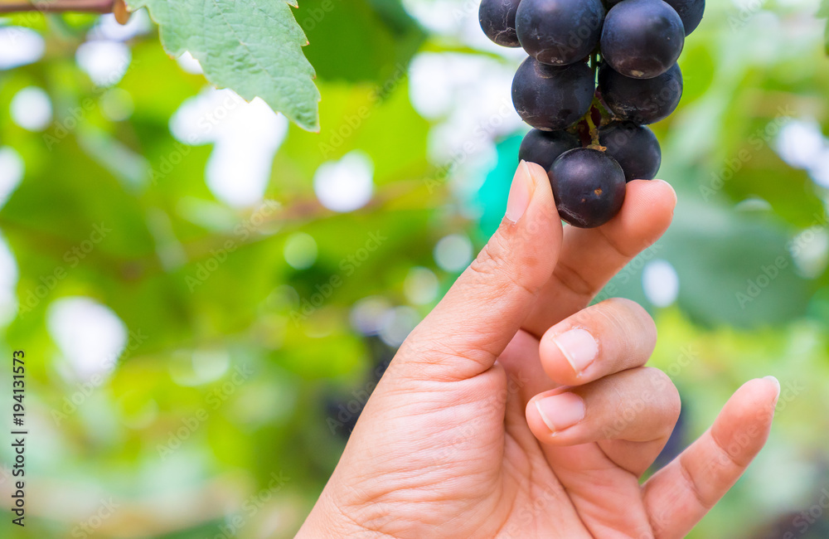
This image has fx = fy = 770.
Q1. the depth at the dark purple grape at [552, 94], in metres?
A1. about 0.204 metres

Q2. open gripper how much for the dark purple grape at [552, 94], in metres?
A2. about 0.022 metres

